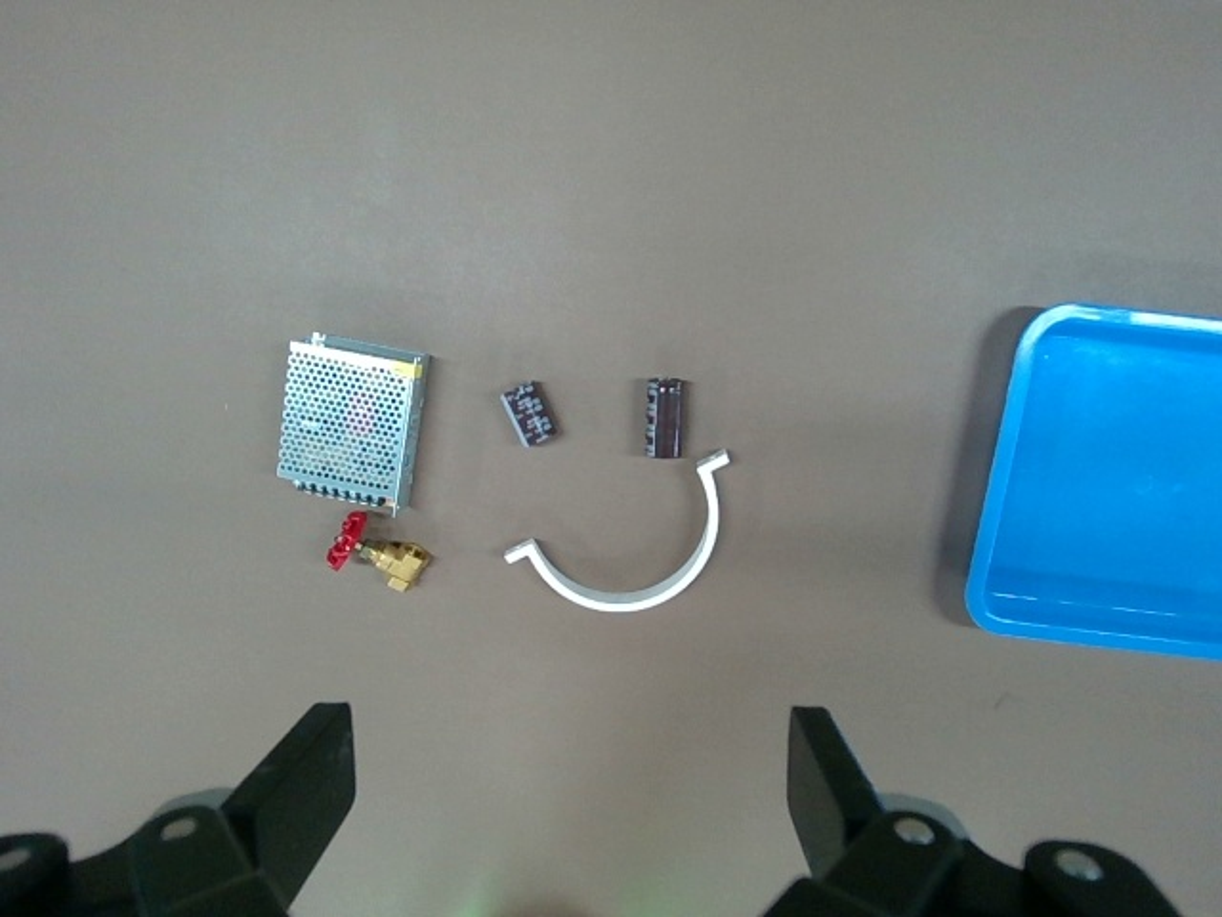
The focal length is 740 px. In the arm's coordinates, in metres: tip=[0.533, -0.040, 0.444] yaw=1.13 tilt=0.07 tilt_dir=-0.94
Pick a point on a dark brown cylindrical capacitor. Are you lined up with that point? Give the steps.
Dark brown cylindrical capacitor: at (663, 392)
Going straight down, the gripper lands at: (624, 458)
Gap right in the image ≈ 0.033 m
Gap up in the image ≈ 0.054 m
Image right, in the arm's axes = (cos(yaw), sin(yaw)) = (cos(1.13), sin(1.13)) = (0.427, 0.904)
Image up, in the arm's axes = (-sin(yaw), cos(yaw)) = (-0.904, 0.427)
Move = gap right × image right + gap up × image up = 0.033 × (0.427, 0.904) + 0.054 × (-0.904, 0.427) = (-0.035, 0.053) m
New position = tip + move = (0.533, -0.040) + (-0.035, 0.053) = (0.498, 0.013) m
Distance to move = √((-0.035)² + 0.053²) = 0.064 m
Lined up (within 0.02 m)? 0.064 ≥ 0.02, so no
